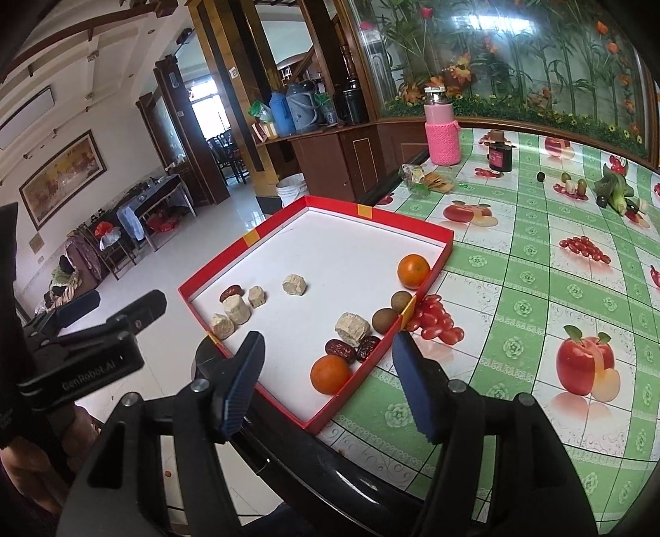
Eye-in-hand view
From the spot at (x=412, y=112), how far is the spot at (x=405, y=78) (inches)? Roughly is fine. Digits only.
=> 9
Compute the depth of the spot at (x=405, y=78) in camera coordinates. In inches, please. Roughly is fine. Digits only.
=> 43
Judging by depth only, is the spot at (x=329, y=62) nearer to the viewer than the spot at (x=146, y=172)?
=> yes
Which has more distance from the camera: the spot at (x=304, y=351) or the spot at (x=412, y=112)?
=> spot at (x=412, y=112)
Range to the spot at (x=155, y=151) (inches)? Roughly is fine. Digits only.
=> 141
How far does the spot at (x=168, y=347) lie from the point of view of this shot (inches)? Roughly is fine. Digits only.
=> 53
